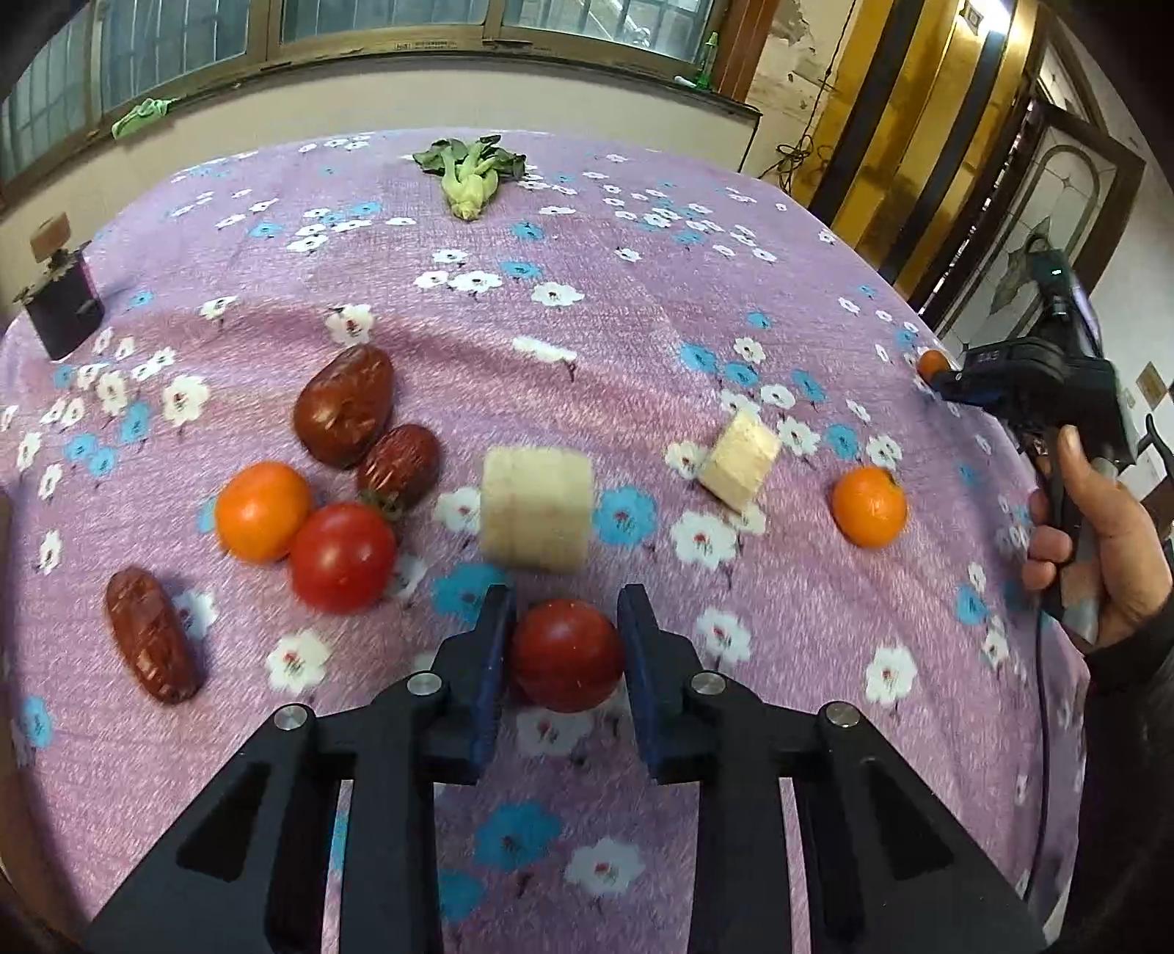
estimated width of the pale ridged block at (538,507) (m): 0.03
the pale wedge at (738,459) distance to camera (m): 0.15
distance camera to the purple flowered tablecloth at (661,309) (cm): 23
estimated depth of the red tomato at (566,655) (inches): 4
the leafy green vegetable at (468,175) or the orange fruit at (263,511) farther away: leafy green vegetable
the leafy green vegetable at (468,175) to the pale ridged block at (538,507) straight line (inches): 11
